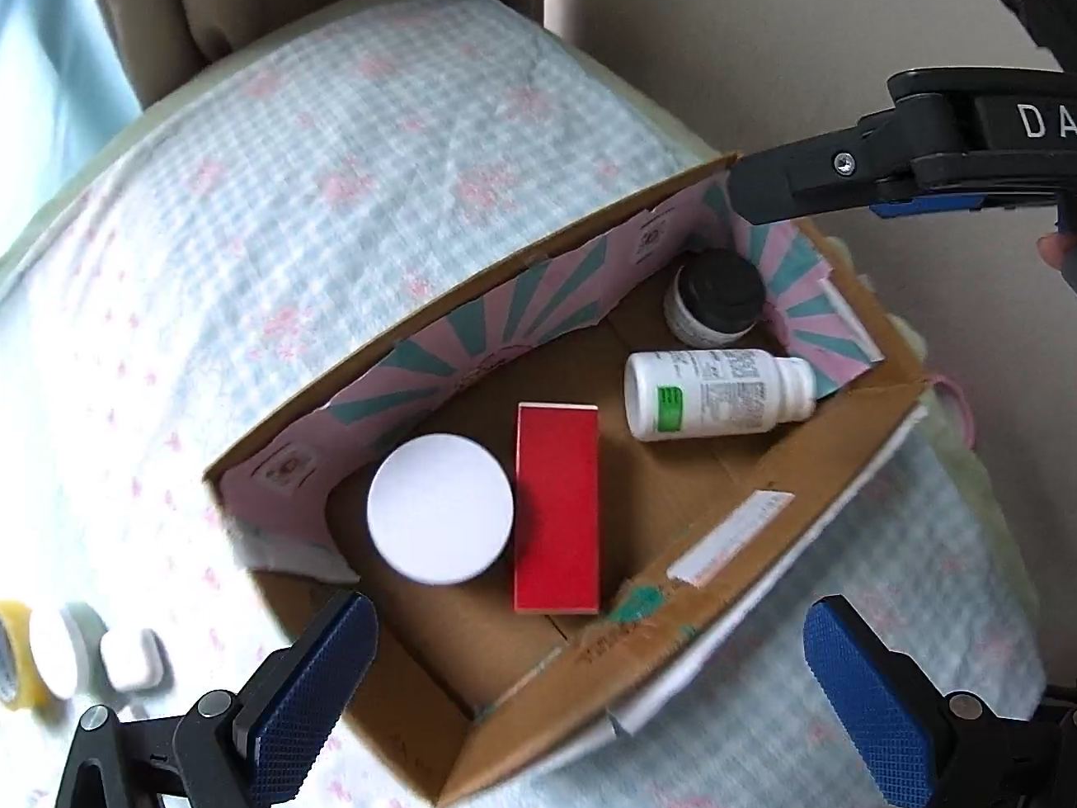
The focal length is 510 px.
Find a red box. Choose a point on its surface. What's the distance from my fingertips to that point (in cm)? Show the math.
Where the fingertips would meet: pixel (588, 594), depth ≈ 13.1 cm
Red box: pixel (557, 572), depth ≈ 23.6 cm
Forward = object depth - fingertip depth = 23.6 - 13.1 = 10.5 cm
Right of the fingertips ≈ -1.5 cm
Down from the fingertips ≈ 1.7 cm
Distance = √(forward² + right² + down²) = √(10.5² + (-1.5)² + 1.7²) = 10.7 cm
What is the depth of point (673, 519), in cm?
27.1
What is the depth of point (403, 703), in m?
0.20
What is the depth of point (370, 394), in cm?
20.7
